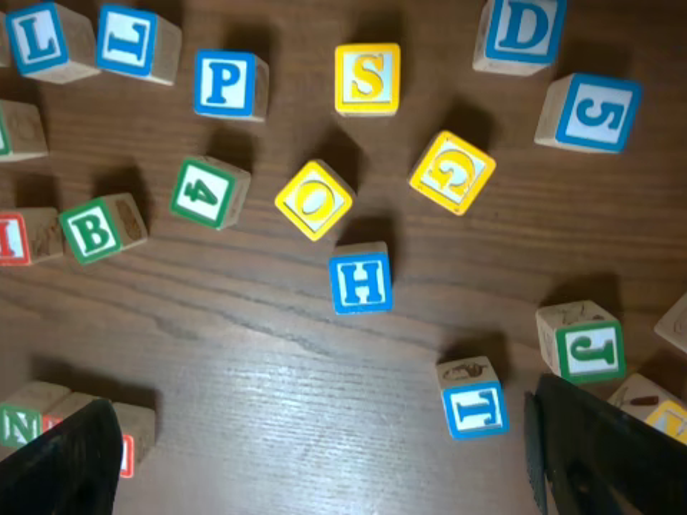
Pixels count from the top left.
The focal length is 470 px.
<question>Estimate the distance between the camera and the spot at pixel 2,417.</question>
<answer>27.4 cm</answer>
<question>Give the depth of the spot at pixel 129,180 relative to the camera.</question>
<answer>26.6 cm</answer>
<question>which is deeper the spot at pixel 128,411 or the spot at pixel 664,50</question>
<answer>the spot at pixel 128,411</answer>
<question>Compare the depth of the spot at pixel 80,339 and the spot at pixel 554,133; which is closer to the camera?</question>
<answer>the spot at pixel 554,133</answer>
